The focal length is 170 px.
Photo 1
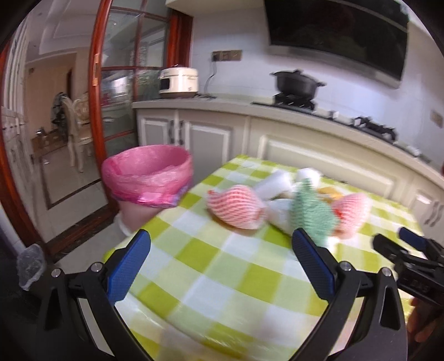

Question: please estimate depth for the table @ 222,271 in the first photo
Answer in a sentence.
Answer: From the lens, the table @ 222,271 in the first photo is about 235 millimeters away.

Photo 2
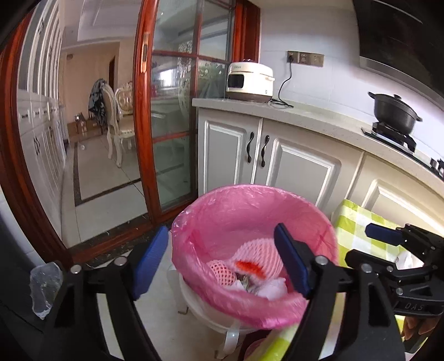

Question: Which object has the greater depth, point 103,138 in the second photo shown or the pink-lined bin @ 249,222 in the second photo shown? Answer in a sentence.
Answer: Depth comparison of point 103,138 in the second photo shown and the pink-lined bin @ 249,222 in the second photo shown: the farther is point 103,138 in the second photo shown.

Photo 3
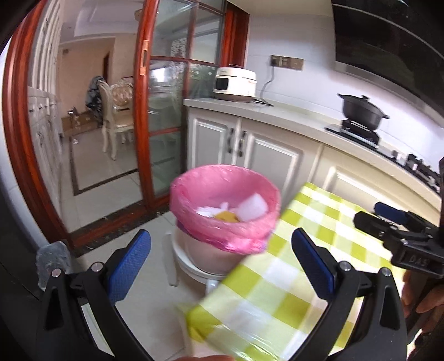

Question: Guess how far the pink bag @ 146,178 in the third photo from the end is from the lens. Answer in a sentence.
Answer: The distance between the lens and the pink bag @ 146,178 in the third photo from the end is 318 millimeters.

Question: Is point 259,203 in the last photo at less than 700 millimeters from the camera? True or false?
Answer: True.

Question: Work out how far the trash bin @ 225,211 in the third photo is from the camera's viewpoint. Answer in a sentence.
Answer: The trash bin @ 225,211 in the third photo sits 436 millimeters from the camera.

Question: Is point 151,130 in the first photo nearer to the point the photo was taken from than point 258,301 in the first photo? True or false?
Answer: False.

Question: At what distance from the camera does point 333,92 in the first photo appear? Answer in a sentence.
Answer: Measured from the camera, point 333,92 in the first photo is 809 millimeters away.

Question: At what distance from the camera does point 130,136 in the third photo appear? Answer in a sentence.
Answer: Point 130,136 in the third photo lies at roughly 2357 millimeters from the camera.

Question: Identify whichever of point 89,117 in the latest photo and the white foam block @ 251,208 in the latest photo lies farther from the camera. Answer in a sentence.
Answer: Comparing point 89,117 in the latest photo with the white foam block @ 251,208 in the latest photo, the object at greater depth is point 89,117 in the latest photo.

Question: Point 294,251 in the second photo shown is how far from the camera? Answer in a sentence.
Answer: The distance between the camera and point 294,251 in the second photo shown comes out to 85 millimeters.

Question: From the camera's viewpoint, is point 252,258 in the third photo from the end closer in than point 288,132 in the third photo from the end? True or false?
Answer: True.

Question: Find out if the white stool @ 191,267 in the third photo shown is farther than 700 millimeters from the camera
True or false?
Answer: False.

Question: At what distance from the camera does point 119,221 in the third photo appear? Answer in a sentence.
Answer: The distance between the lens and point 119,221 in the third photo is 1063 millimeters.

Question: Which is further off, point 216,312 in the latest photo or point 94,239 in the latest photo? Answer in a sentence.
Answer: Of point 216,312 in the latest photo and point 94,239 in the latest photo, the camera is farther from point 94,239 in the latest photo.

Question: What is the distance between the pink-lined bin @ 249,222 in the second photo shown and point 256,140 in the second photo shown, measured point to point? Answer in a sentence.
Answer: The real-world distance between the pink-lined bin @ 249,222 in the second photo shown and point 256,140 in the second photo shown is approximately 381 millimeters.

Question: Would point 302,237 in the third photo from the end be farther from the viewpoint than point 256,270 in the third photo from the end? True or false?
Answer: False.

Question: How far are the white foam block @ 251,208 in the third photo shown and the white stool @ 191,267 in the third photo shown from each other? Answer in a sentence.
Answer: A straight line from the white foam block @ 251,208 in the third photo shown to the white stool @ 191,267 in the third photo shown would be 230 millimeters long.

